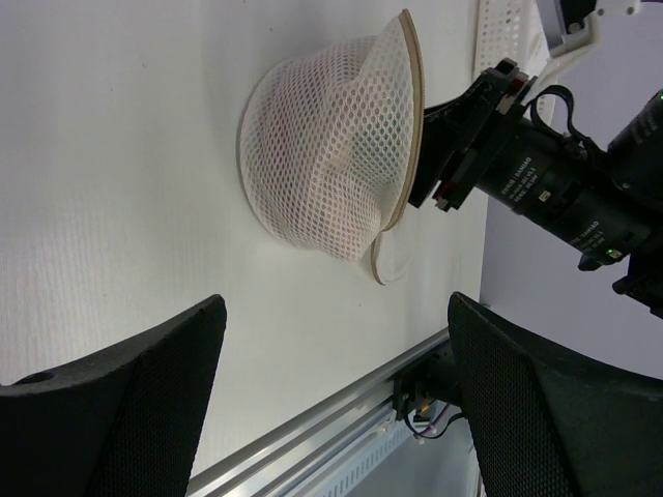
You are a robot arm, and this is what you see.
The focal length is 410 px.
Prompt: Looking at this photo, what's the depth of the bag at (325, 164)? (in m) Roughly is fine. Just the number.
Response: 0.26

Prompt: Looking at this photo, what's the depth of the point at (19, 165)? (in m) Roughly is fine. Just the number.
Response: 0.20

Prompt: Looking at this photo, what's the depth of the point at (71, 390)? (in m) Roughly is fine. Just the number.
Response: 0.07

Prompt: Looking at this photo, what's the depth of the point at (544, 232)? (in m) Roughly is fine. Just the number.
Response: 0.79

